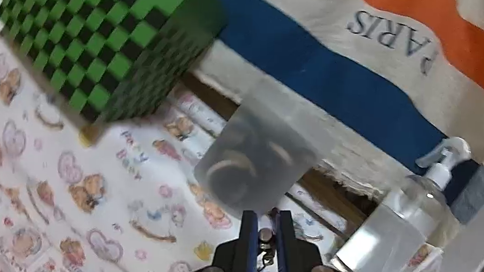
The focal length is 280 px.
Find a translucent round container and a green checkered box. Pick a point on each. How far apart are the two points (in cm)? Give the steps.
Translucent round container: pixel (271, 139), depth: about 22.3 cm
Green checkered box: pixel (105, 10), depth: about 15.6 cm
Difference in the image plane: about 14.6 cm
Depth difference = 22.3 - 15.6 = 6.7 cm
Straight-line distance = sqrt(difference in the image plane^2 + depth difference^2) = sqrt(14.6^2 + 6.7^2) = 16.1 cm
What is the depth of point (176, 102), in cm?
30.0
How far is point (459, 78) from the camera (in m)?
0.272
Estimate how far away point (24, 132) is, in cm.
18.2
